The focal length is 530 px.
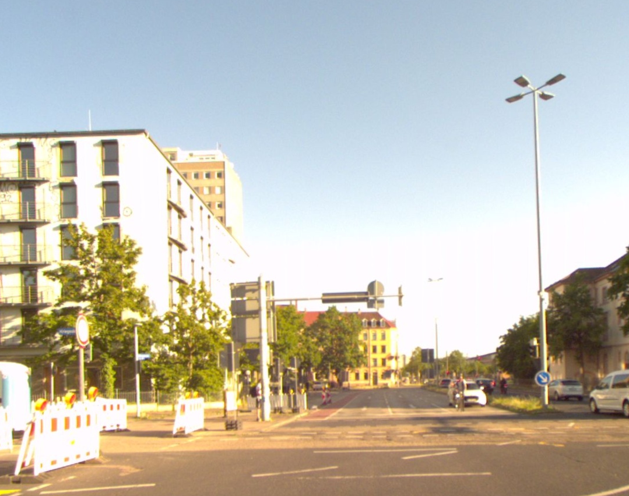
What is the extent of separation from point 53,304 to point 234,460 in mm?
29915

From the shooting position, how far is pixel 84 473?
31.1 ft

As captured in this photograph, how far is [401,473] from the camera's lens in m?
8.23

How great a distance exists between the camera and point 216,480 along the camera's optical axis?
8288mm

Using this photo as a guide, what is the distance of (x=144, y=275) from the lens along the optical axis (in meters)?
36.3

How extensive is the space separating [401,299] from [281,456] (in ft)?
42.0

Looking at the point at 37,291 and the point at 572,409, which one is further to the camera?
the point at 37,291

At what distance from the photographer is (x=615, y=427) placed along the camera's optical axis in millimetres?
14921

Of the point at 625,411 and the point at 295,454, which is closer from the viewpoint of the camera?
the point at 295,454

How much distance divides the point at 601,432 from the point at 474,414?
893 centimetres

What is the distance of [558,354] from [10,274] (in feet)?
172

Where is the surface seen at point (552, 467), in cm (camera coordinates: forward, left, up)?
(824, -405, -368)

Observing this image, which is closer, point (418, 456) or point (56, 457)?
point (56, 457)

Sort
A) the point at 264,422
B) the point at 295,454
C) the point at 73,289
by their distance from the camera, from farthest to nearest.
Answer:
the point at 73,289 > the point at 264,422 > the point at 295,454

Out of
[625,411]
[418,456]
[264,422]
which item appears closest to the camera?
[418,456]

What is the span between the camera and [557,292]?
2342 inches

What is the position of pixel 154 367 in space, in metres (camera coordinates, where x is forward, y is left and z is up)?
(33.18, 10.09, -7.55)

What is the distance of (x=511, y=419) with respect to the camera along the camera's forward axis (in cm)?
1876

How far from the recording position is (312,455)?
10.8m

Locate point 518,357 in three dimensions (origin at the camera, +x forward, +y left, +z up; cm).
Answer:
(7574, -3021, -1611)

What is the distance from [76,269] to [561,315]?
50329 millimetres

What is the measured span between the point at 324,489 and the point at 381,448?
449cm

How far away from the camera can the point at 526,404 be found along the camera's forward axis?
24.7 m
